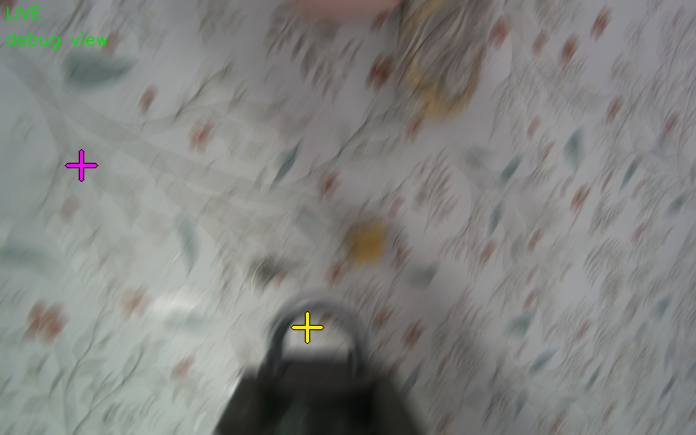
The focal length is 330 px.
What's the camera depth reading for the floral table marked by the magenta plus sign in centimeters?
The z-distance from the camera to the floral table marked by the magenta plus sign is 16.8 cm.
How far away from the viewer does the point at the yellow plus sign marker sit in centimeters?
The depth of the point at the yellow plus sign marker is 24.7 cm.
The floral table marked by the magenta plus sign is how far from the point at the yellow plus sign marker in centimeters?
Taking depth into account, the point at the yellow plus sign marker and the floral table marked by the magenta plus sign are 17.4 cm apart.
